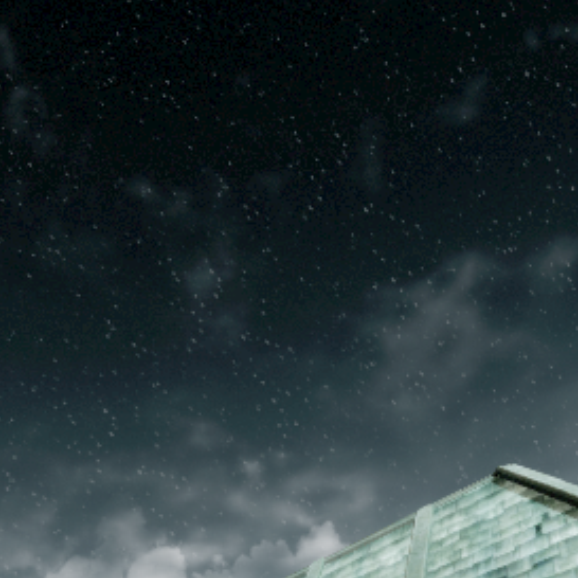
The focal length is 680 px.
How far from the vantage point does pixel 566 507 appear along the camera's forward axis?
16.7 m

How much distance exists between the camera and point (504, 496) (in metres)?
19.0

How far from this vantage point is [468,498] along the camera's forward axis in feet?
66.0

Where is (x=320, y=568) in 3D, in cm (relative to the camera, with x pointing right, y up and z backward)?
(109, -999, -2199)

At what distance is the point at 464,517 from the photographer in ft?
63.1

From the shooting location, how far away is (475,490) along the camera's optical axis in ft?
66.9

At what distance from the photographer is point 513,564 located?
15.8 meters

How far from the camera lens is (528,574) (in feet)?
49.6

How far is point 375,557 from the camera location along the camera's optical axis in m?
20.4

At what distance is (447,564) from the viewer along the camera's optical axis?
1756cm

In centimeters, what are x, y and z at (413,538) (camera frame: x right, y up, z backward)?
(376, -791, -1971)
